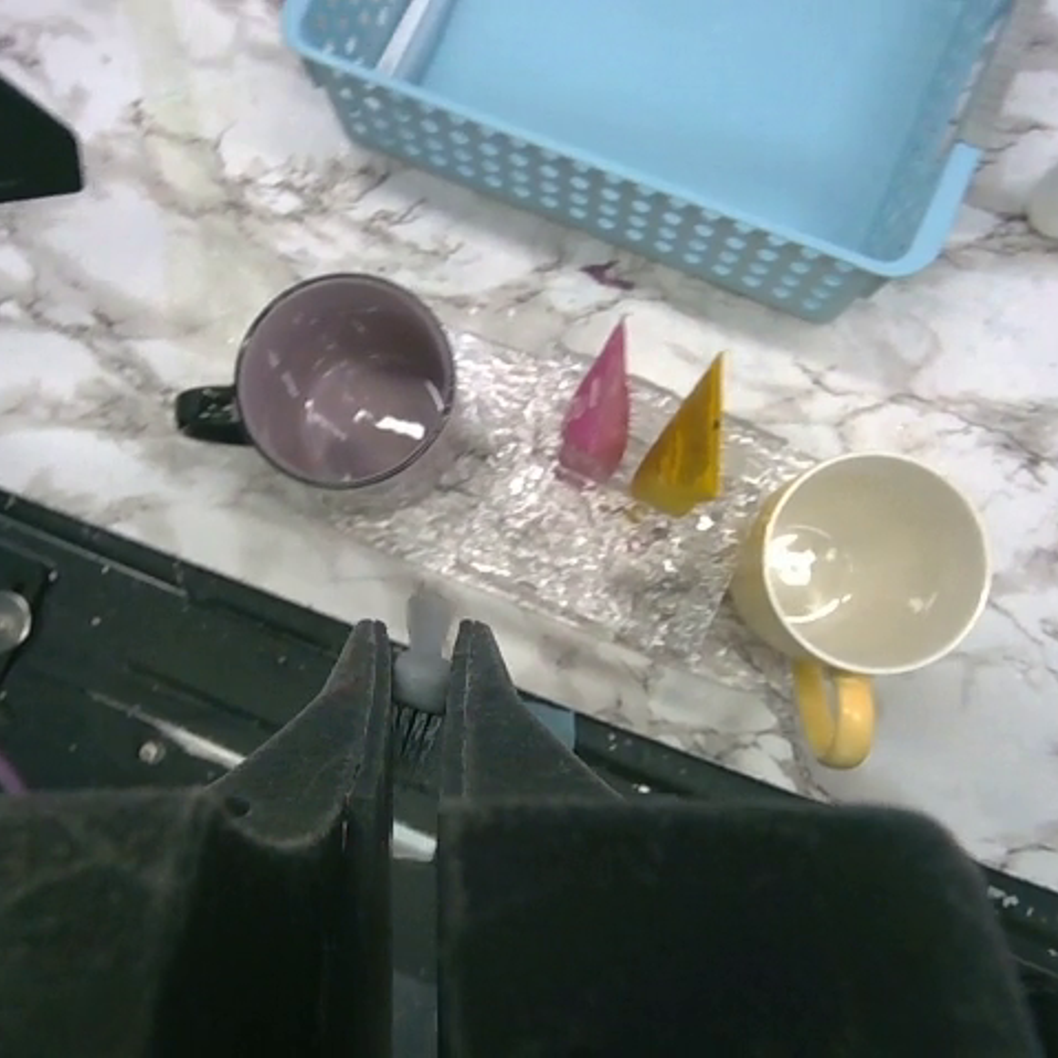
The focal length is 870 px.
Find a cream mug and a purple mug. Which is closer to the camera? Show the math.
Cream mug: pixel (864, 562), depth ≈ 38.5 cm
Purple mug: pixel (343, 389), depth ≈ 42.9 cm
Comparison: 38.5 < 42.9
Closer: cream mug
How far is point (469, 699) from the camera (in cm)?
10.7
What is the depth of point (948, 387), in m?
0.419
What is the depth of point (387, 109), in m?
0.397
